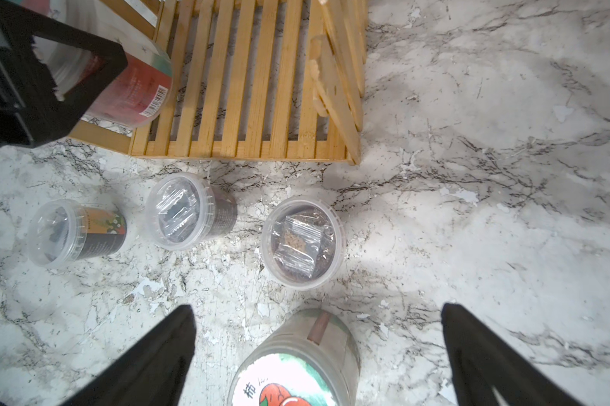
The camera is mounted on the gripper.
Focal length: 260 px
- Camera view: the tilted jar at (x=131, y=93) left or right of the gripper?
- left
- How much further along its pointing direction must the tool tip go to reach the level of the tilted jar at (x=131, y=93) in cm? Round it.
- 16 cm
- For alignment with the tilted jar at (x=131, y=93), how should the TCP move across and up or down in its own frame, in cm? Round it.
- 15 cm to the left; 5 cm up
